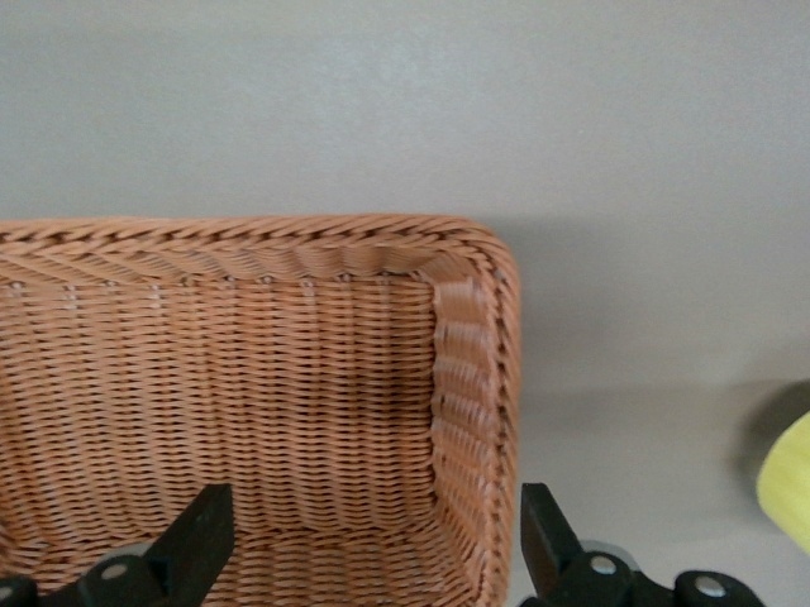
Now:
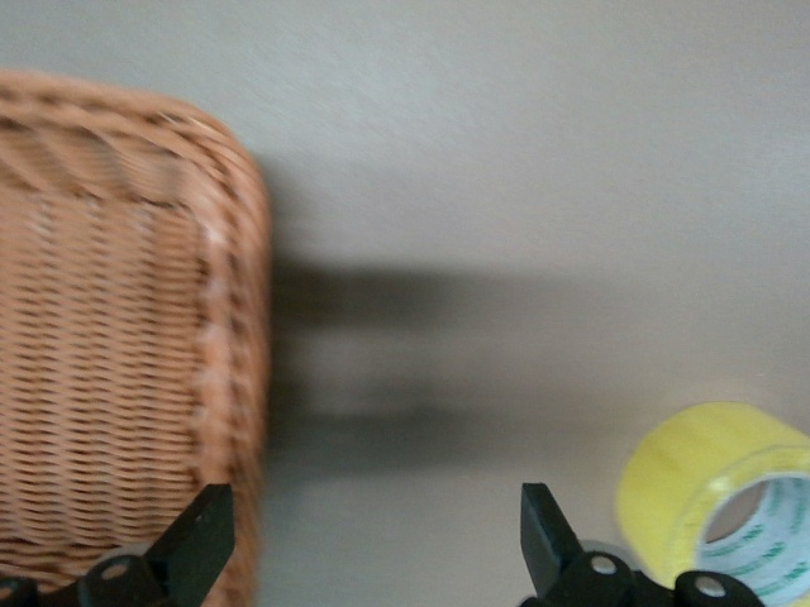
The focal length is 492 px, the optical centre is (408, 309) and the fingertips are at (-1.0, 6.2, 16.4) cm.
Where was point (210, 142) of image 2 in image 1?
[485, 244]
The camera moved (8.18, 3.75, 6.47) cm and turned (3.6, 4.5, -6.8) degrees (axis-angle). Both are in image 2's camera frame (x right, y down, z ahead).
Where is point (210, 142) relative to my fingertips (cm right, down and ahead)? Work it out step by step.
In image 1: (485, 244)
Lens distortion: small
With the camera's turn undone = (485, 244) rotated by (-3.6, -4.5, 6.8) degrees = (451, 283)
Disparity in x = 451 - 210 = 241 px
Pixels from centre = 451 - 408 = 43 px
Depth = (focal length * move right - pixels from centre * move ahead) / disparity = (492 * 8.18 - 43 * 6.47) / 241 = (4024.56 - 278.21) / 241 = 3746.35 / 241 = 15.5 cm
Right of the camera = (x - centre x) * depth / focal length = (210 - 408) * 15.5 / 492 = -6.2 cm
Down from the camera = (y - centre y) * depth / focal length = (142 - 309) * 15.5 / 492 = -5.3 cm
Offset = (right, down, depth) - fingertips = (-6.2, -5.3, 15.5) - (-1.0, 6.2, 16.4) = (-5.2, -11.5, -0.9) cm
Would closing now pinch that exact spot? no
